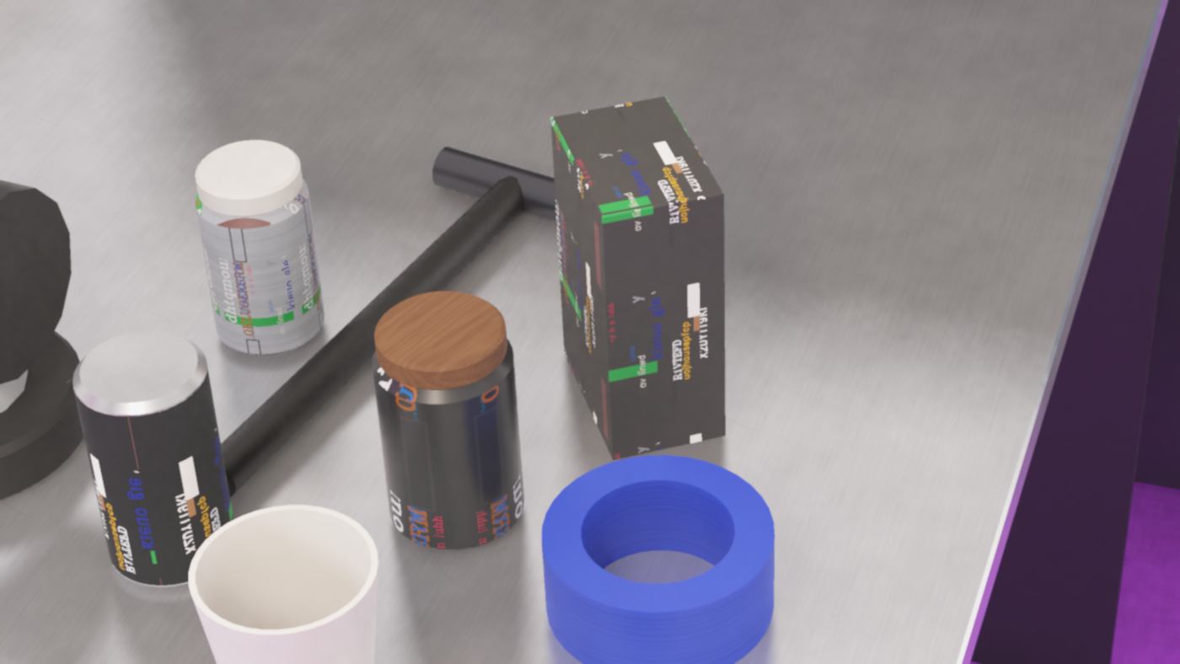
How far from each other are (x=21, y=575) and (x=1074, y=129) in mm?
721

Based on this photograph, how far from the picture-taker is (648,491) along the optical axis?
1.232m

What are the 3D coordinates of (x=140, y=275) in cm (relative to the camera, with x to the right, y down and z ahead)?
(-27.2, -3.4, 147.0)

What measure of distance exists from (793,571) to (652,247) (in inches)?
7.10

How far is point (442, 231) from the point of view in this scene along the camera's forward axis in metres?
1.494

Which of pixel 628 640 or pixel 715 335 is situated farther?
pixel 715 335

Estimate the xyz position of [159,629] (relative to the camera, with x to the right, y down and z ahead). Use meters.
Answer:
(-0.217, 0.150, 1.225)

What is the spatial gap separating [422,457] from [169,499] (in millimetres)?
127

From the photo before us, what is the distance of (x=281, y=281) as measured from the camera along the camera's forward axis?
1.366 meters

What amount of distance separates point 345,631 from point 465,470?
16.0 cm

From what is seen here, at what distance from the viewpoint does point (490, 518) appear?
49.21 inches

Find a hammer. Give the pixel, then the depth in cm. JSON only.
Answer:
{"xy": [425, 274], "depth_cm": 141.8}

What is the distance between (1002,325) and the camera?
1.397 metres

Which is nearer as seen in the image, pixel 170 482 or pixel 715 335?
pixel 170 482

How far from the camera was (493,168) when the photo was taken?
1.500 m

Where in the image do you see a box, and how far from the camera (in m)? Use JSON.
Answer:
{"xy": [640, 275], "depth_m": 1.246}

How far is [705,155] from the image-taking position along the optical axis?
155.0 centimetres

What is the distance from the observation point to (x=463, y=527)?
1247 millimetres

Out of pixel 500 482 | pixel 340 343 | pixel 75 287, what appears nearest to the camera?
pixel 500 482
